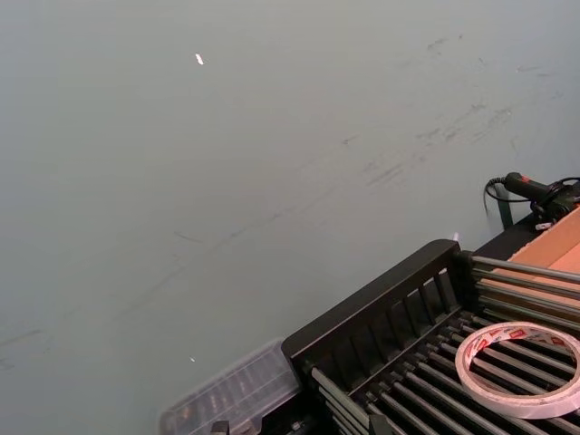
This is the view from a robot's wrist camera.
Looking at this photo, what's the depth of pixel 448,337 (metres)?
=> The camera is 0.404 metres from pixel 448,337.
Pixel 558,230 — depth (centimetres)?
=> About 42.6 centimetres.
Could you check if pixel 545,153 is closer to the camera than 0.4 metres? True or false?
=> false
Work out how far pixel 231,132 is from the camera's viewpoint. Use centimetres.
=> Looks like 40.7 centimetres.
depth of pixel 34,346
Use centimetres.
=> 41.0 centimetres from the camera.
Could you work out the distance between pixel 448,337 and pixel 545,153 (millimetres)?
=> About 455 millimetres apart.
